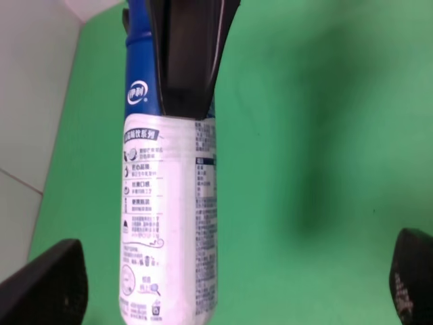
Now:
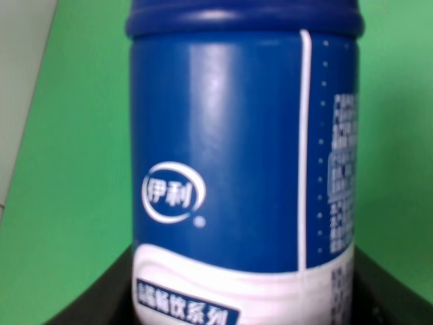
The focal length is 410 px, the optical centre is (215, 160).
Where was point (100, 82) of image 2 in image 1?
[111, 90]
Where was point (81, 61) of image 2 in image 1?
[97, 74]
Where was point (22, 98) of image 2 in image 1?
[51, 104]
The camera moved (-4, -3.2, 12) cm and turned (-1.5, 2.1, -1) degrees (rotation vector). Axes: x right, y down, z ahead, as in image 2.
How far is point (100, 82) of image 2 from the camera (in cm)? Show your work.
Match in image 1: (111, 90)
Lens distortion: small
With the camera's turn undone = (111, 90) rotated by (1.5, -2.1, 1) degrees = (96, 76)
Shift in y = 76 - 82 = -6 px, too small to triangulate
Depth by eye ≈ 46.4 cm
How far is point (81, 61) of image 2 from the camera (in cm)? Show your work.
Match in image 1: (97, 74)
Lens distortion: small
With the camera's turn undone = (97, 74) rotated by (1.5, -2.1, 1) degrees = (81, 59)
Shift in y = 59 - 61 = -2 px, too small to triangulate
Depth by eye ≈ 49.7 cm
